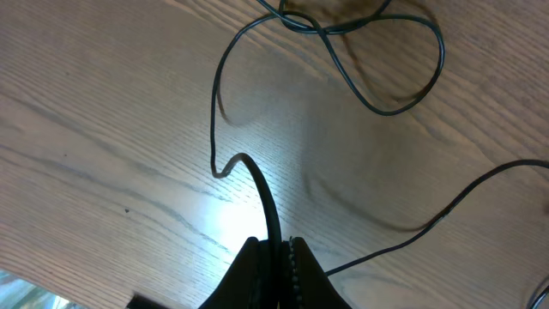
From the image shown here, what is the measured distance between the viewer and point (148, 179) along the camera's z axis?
1.181 feet

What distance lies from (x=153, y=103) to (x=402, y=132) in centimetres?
29.6

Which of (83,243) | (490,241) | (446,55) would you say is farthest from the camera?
(83,243)

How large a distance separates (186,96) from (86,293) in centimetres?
34.0

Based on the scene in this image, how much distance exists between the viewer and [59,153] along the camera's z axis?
36.1cm

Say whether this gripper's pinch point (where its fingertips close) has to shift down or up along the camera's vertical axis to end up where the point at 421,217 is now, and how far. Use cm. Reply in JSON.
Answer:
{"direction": "down", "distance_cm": 4.4}

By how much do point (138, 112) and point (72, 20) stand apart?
4.97 inches

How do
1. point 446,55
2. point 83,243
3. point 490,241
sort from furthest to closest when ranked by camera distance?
point 83,243 > point 490,241 > point 446,55

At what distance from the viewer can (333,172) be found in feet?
1.108

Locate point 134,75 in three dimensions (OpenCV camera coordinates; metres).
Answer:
(-0.170, -0.095, 0.330)

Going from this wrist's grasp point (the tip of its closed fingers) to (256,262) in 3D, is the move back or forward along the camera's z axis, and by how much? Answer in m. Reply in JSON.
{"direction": "back", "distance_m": 0.019}

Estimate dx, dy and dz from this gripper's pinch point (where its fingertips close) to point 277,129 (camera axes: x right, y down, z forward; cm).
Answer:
(0.2, -6.4, 23.6)

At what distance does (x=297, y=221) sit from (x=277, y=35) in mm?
223

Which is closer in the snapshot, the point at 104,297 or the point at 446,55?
the point at 446,55

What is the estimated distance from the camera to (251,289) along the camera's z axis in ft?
0.211

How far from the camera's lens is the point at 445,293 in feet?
1.194

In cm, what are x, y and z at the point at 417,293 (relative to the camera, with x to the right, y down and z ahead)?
(18.7, 18.5, 36.7)

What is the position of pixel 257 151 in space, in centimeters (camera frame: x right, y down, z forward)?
(-2.3, -0.4, 33.9)

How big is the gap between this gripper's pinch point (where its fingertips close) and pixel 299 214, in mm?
264

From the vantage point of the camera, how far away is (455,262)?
1.156 ft

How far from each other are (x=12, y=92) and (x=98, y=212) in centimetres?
18.3

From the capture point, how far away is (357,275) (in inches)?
14.48

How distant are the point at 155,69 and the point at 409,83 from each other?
291mm

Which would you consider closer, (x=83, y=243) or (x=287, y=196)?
(x=287, y=196)

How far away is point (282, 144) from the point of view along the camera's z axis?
1.098ft

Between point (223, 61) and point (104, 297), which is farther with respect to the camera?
point (104, 297)

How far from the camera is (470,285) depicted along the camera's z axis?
358 mm
